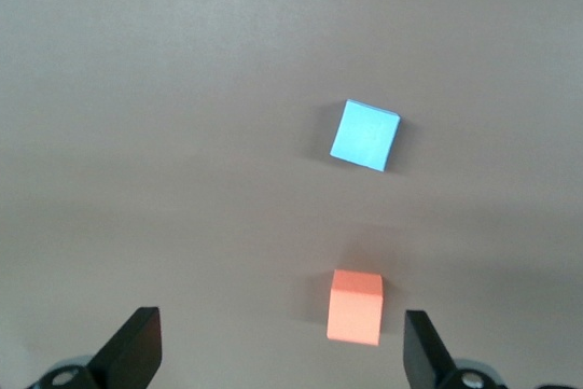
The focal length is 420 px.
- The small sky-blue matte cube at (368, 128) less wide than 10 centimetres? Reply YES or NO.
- YES.
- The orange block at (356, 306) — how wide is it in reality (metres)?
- 0.059 metres.
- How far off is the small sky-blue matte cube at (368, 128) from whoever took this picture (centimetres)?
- 45.4 centimetres.
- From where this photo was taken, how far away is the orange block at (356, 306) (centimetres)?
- 48.8 centimetres.
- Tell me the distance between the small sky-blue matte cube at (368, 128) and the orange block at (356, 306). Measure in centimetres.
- 20.8 centimetres.
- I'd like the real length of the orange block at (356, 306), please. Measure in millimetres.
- 83 millimetres.
